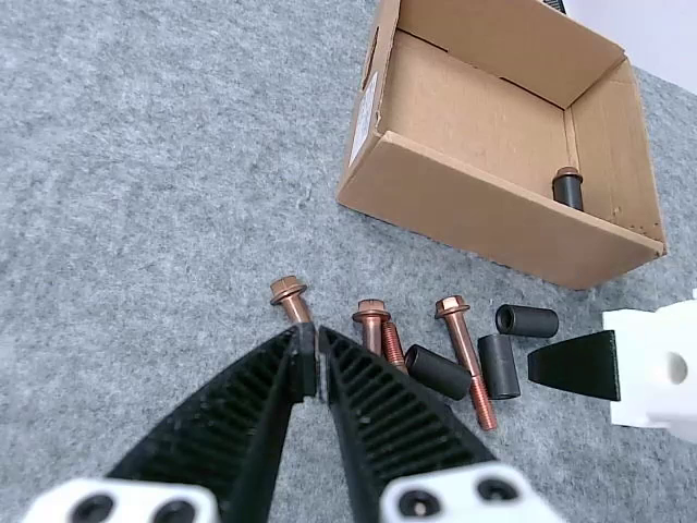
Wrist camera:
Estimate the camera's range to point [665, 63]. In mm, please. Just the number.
823

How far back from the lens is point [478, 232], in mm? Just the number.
293

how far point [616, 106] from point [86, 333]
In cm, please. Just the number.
37.9

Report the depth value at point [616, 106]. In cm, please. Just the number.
36.5

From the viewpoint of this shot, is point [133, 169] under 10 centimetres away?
No

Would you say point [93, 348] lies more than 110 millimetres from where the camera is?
Yes

